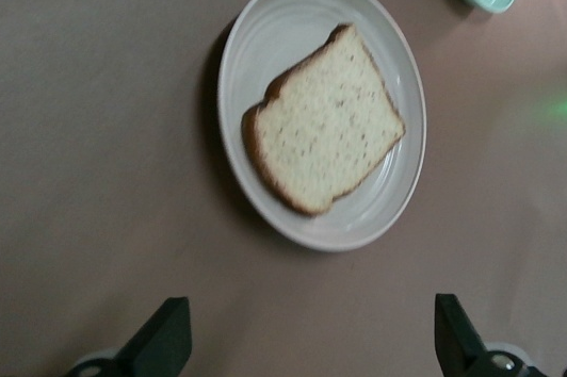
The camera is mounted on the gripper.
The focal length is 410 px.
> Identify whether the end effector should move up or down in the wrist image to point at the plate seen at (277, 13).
up
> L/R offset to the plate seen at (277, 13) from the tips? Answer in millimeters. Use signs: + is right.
-34
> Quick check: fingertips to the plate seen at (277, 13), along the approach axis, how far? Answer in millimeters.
135
